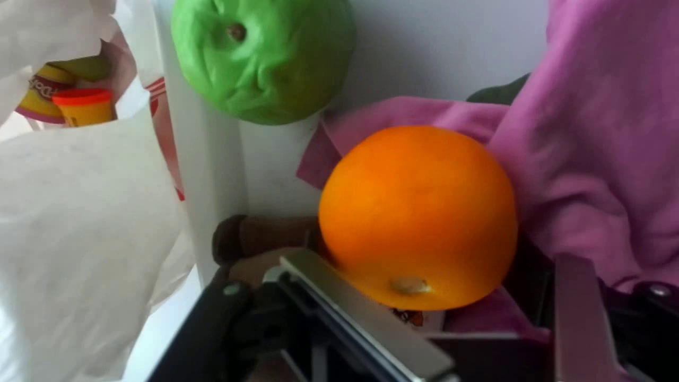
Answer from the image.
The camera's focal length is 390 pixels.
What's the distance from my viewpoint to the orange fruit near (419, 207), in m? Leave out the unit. 0.120
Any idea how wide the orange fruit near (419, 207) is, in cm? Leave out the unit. 6.8
